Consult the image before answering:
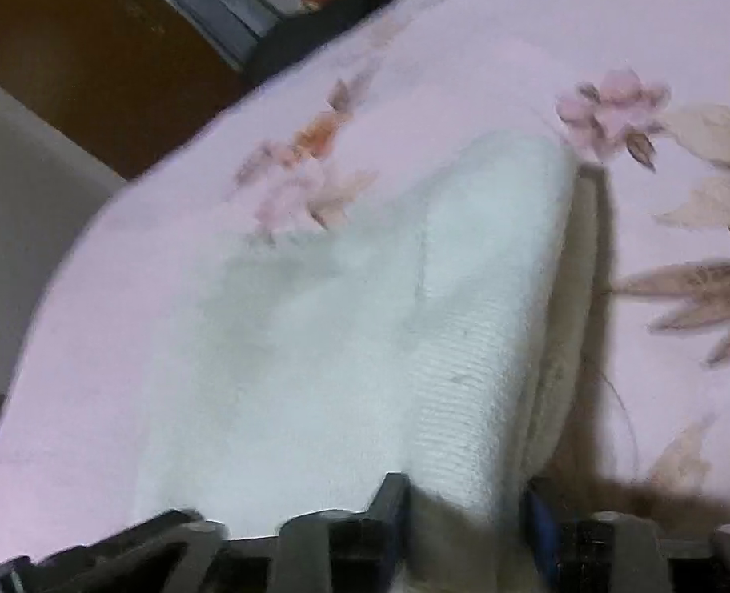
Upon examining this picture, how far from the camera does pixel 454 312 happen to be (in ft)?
0.488

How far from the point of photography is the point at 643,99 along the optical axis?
206 mm

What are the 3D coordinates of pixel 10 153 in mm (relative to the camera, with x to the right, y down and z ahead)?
(-1569, -641, 2223)

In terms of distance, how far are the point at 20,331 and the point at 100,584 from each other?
93.25 inches

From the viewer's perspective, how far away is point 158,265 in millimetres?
460

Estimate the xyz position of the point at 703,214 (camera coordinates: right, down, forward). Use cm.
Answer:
(10.4, -2.8, 16.4)

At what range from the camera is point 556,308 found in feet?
0.506

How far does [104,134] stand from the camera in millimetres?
2324

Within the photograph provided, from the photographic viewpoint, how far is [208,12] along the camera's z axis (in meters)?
1.734

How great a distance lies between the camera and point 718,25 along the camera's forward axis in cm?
19.9

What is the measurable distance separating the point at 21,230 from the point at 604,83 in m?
2.495

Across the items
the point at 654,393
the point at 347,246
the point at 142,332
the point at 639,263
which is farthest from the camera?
the point at 142,332

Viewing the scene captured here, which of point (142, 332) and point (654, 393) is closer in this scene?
point (654, 393)

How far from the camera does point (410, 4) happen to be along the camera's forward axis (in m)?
0.412

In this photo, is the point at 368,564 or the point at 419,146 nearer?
the point at 368,564

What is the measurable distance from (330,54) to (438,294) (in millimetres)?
359

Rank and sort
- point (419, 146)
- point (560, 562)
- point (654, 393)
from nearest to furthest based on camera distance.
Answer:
point (560, 562)
point (654, 393)
point (419, 146)

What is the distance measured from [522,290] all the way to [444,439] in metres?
0.041

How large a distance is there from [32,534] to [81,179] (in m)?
2.432

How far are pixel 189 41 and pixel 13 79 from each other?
883 millimetres

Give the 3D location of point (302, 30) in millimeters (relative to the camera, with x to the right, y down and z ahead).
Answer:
(-135, -510, 1064)

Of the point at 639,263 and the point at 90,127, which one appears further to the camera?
the point at 90,127

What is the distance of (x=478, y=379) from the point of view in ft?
0.434
